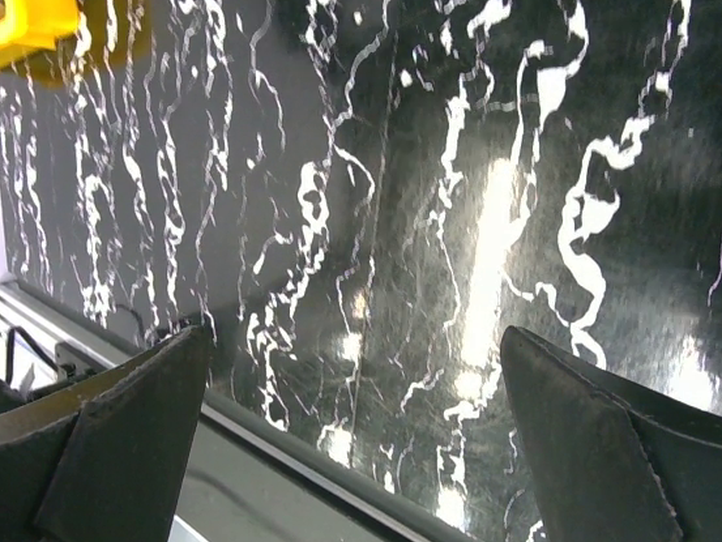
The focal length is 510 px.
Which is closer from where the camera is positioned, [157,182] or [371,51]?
[371,51]

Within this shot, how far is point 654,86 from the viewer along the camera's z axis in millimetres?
212

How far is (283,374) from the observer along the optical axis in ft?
1.250

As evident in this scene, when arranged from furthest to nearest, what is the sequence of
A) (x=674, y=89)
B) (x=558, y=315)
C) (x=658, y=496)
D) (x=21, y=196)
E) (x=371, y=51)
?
(x=21, y=196) > (x=371, y=51) > (x=558, y=315) > (x=674, y=89) > (x=658, y=496)

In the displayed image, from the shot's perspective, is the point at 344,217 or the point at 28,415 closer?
the point at 28,415

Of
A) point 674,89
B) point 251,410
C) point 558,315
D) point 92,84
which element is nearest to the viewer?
point 674,89

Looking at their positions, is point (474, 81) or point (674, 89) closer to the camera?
point (674, 89)

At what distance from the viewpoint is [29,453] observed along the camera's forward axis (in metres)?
0.068

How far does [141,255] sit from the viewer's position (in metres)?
0.473

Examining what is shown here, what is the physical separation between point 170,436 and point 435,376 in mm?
205

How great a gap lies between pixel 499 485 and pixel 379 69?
0.245 meters

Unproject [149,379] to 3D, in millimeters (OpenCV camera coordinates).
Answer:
(-44, 23, 107)

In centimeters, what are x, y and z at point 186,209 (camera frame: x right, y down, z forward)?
(-14.4, -5.0, 42.0)

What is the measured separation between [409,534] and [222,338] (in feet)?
0.675

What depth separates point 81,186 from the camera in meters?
0.520

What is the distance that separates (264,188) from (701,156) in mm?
258

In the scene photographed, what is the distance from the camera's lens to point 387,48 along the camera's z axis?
0.284 m

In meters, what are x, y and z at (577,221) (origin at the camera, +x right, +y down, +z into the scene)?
(0.102, -0.023, 0.239)

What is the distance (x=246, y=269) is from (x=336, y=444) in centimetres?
14.4

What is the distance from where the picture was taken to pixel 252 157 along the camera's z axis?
1.189ft

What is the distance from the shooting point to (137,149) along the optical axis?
1.470ft

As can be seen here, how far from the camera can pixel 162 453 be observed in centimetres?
11.3

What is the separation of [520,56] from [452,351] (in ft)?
0.518
